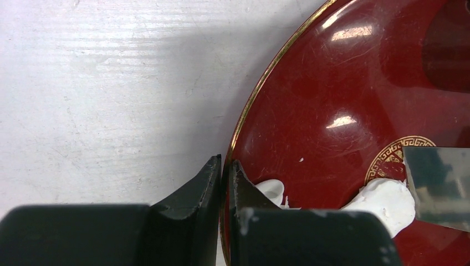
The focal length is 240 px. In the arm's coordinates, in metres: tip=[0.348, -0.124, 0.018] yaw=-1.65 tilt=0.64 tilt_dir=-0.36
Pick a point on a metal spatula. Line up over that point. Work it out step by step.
Metal spatula: pixel (438, 165)
Spot straight below the gripper: (223, 158)
Gap right in the picture ≈ 0.165 m
Gap up in the picture ≈ -0.015 m
Picture right, in the arm's axes = (cos(yaw), sin(yaw)) = (cos(-1.65), sin(-1.65)) = (-0.079, -0.997)
Picture up, in the arm's axes = (-sin(yaw), cos(yaw)) = (0.997, -0.079)
Move = gap right × picture right + gap up × picture up = 0.165 × (-0.079, -0.997) + (-0.015) × (0.997, -0.079) = (-0.028, -0.163) m
Target = tip + move = (0.348, -0.124) + (-0.028, -0.163) = (0.320, -0.287) m
Length of the move = √((-0.028)² + (-0.163)²) = 0.165 m
Lined up before the move (within 0.02 m)? 0.165 ≥ 0.02, so no
